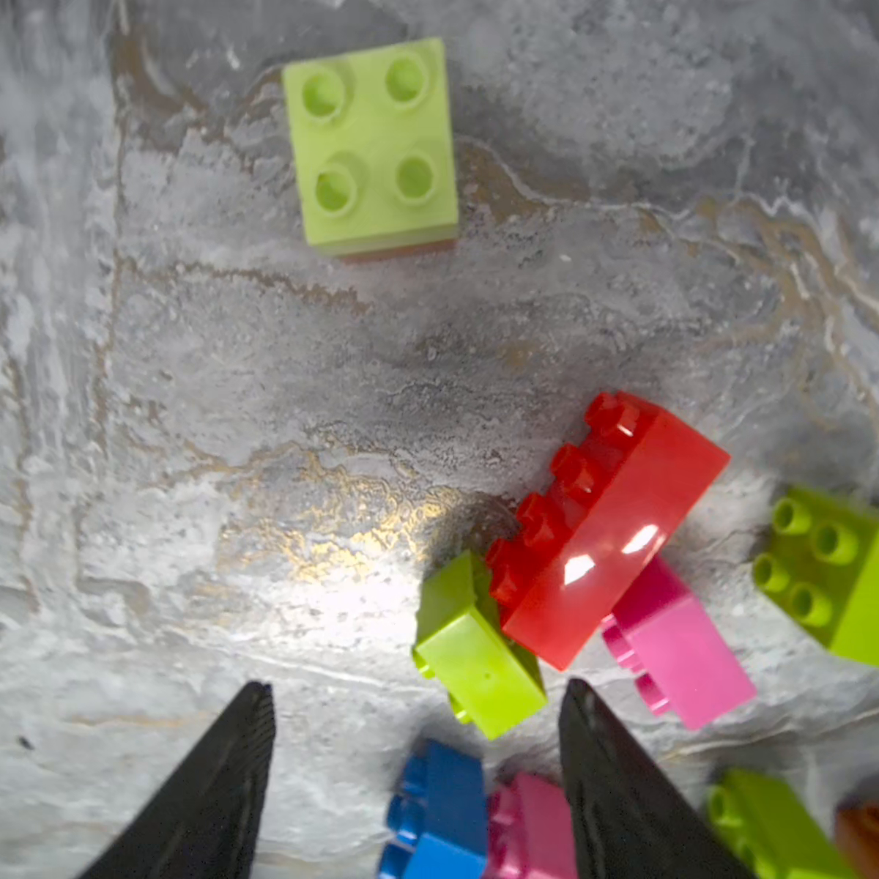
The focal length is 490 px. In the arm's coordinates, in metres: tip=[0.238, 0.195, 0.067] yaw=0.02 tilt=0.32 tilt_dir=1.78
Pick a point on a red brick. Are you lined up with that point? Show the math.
Red brick: at (598, 548)
Where the gripper would land: (431, 622)
Offset right in the image ≈ 0.039 m
Offset up in the image ≈ 0.021 m
Image right, in the arm's axes = (cos(yaw), sin(yaw)) = (cos(0.02), sin(0.02)) = (1.000, 0.020)
Image up, in the arm's axes = (-sin(yaw), cos(yaw)) = (-0.020, 1.000)
Move = offset right × image right + offset up × image up = 0.039 × (1.000, 0.020) + 0.021 × (-0.020, 1.000) = (0.039, 0.022) m
Target = tip + move = (0.238, 0.195) + (0.039, 0.022) = (0.277, 0.217) m
Distance to move = √(0.039² + 0.022²) = 0.045 m
Lined up (within 0.02 m)? 0.045 ≥ 0.02, so no
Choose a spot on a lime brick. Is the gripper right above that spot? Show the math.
Lime brick: at (479, 655)
Where the gripper would land: (431, 622)
Offset right in the image ≈ 0.012 m
Offset up in the image ≈ -0.006 m
Image right, in the arm's axes = (cos(yaw), sin(yaw)) = (cos(0.02), sin(0.02)) = (1.000, 0.020)
Image up, in the arm's axes = (-sin(yaw), cos(yaw)) = (-0.020, 1.000)
Move = offset right × image right + offset up × image up = 0.012 × (1.000, 0.020) + (-0.006) × (-0.020, 1.000) = (0.012, -0.006) m
Target = tip + move = (0.238, 0.195) + (0.012, -0.006) = (0.250, 0.189) m
Distance to move = √(0.012² + (-0.006)²) = 0.013 m
Lined up (within 0.02 m)? 0.013 < 0.02, so yes
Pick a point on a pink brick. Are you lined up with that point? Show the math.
Pink brick: at (683, 655)
Where the gripper would land: (431, 622)
Offset right in the image ≈ 0.062 m
Offset up in the image ≈ -0.004 m
Image right, in the arm's axes = (cos(yaw), sin(yaw)) = (cos(0.02), sin(0.02)) = (1.000, 0.020)
Image up, in the arm's axes = (-sin(yaw), cos(yaw)) = (-0.020, 1.000)
Move = offset right × image right + offset up × image up = 0.062 × (1.000, 0.020) + (-0.004) × (-0.020, 1.000) = (0.062, -0.003) m
Target = tip + move = (0.238, 0.195) + (0.062, -0.003) = (0.300, 0.192) m
Distance to move = √(0.062² + (-0.003)²) = 0.062 m
Lined up (within 0.02 m)? 0.062 ≥ 0.02, so no
